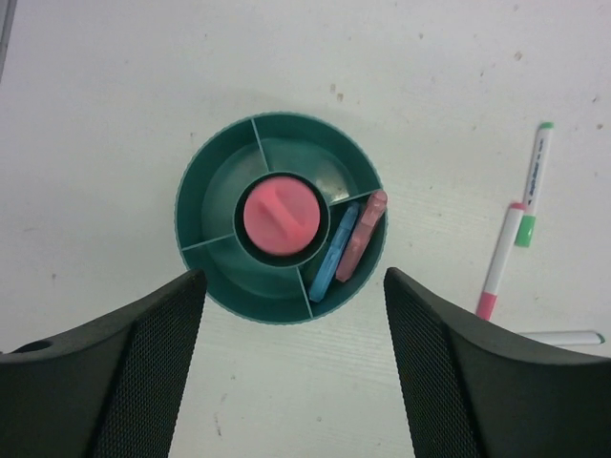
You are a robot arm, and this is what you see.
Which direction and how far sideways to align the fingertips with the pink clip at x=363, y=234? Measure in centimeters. 4.5 centimeters right
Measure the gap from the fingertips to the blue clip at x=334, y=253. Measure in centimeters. 13.2 centimeters
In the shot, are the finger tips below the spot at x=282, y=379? No
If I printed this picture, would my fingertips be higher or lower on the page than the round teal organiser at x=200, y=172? Lower
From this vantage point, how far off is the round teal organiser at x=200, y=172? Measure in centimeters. 28.0 centimeters
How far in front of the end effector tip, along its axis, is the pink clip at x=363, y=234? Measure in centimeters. 9.2 centimeters
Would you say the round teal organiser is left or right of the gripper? Left
